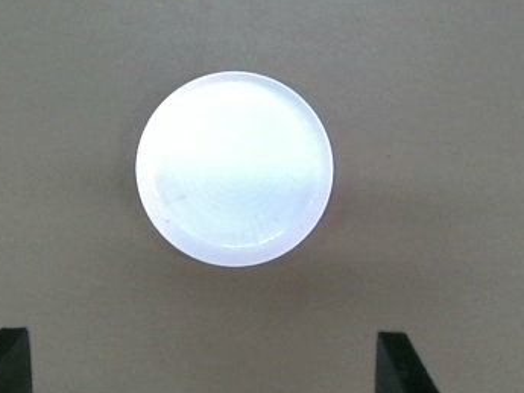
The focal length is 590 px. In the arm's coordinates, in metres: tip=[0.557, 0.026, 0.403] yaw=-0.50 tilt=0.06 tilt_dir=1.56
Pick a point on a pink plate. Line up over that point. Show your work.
Pink plate: at (234, 167)
Going straight down, the gripper lands at: (245, 168)
Offset right in the picture ≈ -0.011 m
Offset up in the picture ≈ 0.001 m
Picture right, in the arm's axes = (cos(yaw), sin(yaw)) = (cos(-0.50), sin(-0.50)) = (0.878, -0.479)
Picture up, in the arm's axes = (-sin(yaw), cos(yaw)) = (0.479, 0.878)
Move = offset right · picture right + offset up · picture up = -0.011 · (0.878, -0.479) + 0.001 · (0.479, 0.878) = (-0.009, 0.006) m
Goal = tip + move = (0.557, 0.026) + (-0.009, 0.006) = (0.548, 0.032) m
Length of the move = √((-0.009)² + 0.006²) = 0.011 m
Lined up before the move (within 0.02 m)? 0.011 < 0.02, so yes
